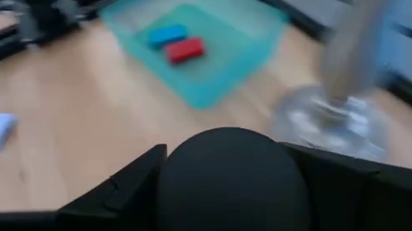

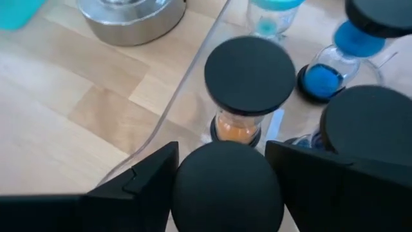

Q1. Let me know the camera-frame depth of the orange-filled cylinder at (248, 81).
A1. 0.104 meters.

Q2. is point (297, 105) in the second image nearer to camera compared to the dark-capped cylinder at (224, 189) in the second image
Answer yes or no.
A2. No.

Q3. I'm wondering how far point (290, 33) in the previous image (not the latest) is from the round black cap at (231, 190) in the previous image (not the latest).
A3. 0.437 meters.

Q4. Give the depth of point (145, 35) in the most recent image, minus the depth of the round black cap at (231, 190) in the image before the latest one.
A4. 0.162 meters.

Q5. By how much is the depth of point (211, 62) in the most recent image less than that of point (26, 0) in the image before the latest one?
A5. 0.366 meters.

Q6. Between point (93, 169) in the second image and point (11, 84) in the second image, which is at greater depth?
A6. Point (11, 84) in the second image.

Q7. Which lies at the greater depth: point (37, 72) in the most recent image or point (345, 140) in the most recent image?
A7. Point (37, 72) in the most recent image.

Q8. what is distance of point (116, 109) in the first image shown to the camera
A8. 0.412 meters.

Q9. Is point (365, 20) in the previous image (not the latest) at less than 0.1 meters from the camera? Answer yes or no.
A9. No.

